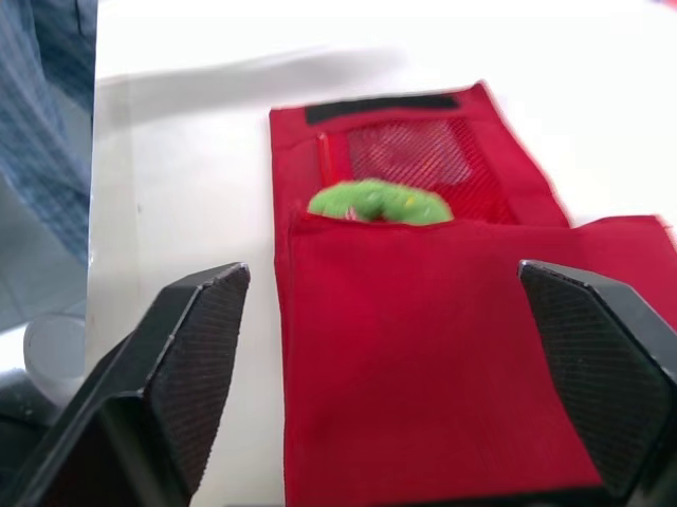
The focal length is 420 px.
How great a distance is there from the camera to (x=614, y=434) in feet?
0.222

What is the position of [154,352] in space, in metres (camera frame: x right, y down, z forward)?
(-0.027, 0.015, 0.061)

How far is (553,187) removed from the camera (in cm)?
27.0

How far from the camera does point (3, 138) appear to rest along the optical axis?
666 mm

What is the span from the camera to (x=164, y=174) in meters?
0.294

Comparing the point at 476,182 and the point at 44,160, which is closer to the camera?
the point at 476,182

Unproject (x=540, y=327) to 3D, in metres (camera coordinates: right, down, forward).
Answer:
(0.046, 0.018, 0.093)

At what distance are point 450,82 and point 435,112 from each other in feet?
0.171

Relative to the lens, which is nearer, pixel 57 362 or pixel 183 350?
pixel 183 350

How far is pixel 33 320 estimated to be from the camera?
334 mm

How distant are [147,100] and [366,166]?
209 millimetres

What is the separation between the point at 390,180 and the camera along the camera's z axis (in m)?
0.269

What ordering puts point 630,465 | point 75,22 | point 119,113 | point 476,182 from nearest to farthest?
point 630,465 < point 476,182 < point 119,113 < point 75,22

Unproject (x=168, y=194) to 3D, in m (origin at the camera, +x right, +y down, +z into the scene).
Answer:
(-0.117, -0.038, 0.281)

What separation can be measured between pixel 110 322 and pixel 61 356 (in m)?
0.154

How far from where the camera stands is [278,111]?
0.331 m

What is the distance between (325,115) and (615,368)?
289 mm

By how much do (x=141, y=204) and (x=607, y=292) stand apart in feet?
0.908

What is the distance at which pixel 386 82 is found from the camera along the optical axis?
0.351m

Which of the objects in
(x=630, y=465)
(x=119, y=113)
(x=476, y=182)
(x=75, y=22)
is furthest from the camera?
(x=75, y=22)

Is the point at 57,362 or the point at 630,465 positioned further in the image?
the point at 57,362

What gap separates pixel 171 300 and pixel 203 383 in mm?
16

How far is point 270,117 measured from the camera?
325mm
